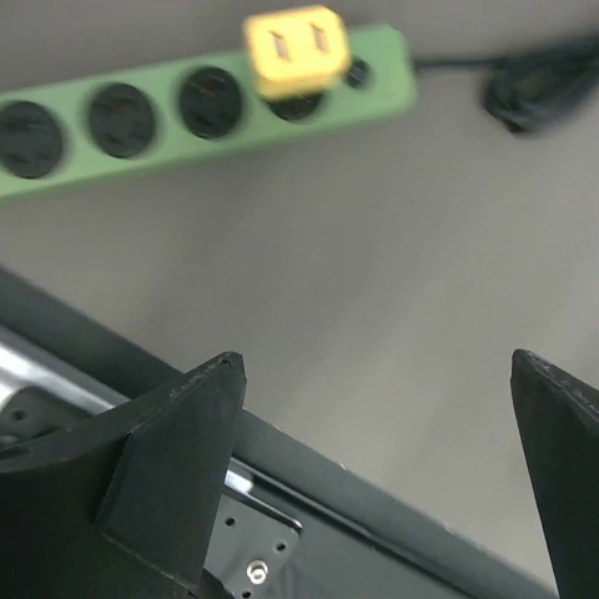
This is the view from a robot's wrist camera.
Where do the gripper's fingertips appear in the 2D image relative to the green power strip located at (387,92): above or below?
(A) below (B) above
A

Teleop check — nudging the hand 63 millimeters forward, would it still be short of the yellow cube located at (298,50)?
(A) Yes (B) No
A

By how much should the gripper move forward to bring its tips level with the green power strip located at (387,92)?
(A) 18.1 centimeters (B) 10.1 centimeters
A

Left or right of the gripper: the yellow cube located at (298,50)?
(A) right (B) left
B

